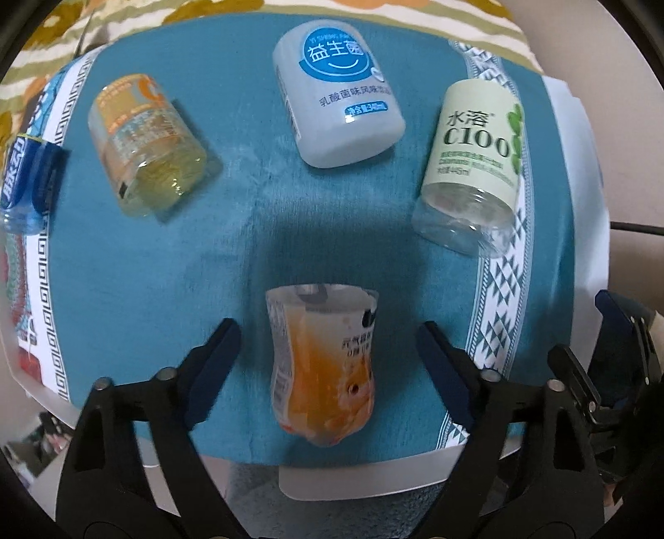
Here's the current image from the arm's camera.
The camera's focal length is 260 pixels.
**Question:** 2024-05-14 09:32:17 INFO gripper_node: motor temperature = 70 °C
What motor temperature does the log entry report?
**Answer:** The log entry reports a motor temperature of 70 °C.

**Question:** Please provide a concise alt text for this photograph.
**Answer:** A robot gripper is positioned above a cloth-covered surface on which several drink containers are placed.

**Question:** what's the real distance the teal-clothed desk seen at (249, 231) to point (181, 338)
(Unit: mm)
**Answer:** 92

**Question:** What's the distance to point (499, 123) from the camera position? (Unit: mm)
**Answer:** 109

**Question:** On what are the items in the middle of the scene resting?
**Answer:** On a blue cloth

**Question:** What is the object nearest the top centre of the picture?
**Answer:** A white plastic bottle

